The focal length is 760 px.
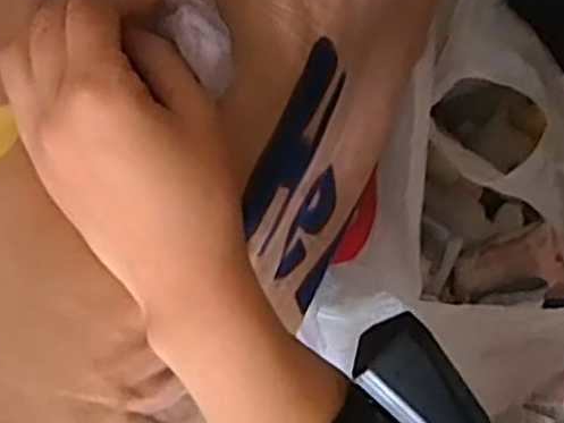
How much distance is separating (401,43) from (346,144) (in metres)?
0.076

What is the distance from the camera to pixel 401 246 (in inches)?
20.47

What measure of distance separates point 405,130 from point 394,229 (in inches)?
2.74

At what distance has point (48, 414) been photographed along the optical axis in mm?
318

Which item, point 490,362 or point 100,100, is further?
point 490,362

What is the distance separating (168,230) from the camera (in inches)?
11.63

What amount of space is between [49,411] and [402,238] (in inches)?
10.90

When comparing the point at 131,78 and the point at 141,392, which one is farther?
the point at 141,392

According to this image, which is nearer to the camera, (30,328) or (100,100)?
(100,100)

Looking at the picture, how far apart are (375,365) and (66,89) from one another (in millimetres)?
158

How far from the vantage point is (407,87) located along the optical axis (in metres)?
0.530

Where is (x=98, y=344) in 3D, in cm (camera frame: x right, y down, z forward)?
(-7.9, 5.7, 33.0)

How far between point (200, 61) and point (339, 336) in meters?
0.313

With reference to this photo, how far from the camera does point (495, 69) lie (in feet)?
1.802

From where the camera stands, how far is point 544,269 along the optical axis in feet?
2.117

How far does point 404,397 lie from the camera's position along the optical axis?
302 millimetres

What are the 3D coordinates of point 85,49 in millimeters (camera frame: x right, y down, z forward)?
(-74, -61, 297)

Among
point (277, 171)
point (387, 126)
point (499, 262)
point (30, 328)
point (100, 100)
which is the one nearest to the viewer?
point (100, 100)

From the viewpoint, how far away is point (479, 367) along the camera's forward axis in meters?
0.480

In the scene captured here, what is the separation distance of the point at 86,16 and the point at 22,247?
0.099 m

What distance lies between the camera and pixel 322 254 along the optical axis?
54.1cm

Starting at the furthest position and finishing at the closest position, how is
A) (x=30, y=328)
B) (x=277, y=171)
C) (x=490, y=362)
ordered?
(x=490, y=362), (x=277, y=171), (x=30, y=328)

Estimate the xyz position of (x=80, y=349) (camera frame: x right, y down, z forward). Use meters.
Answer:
(-0.085, 0.059, 0.326)
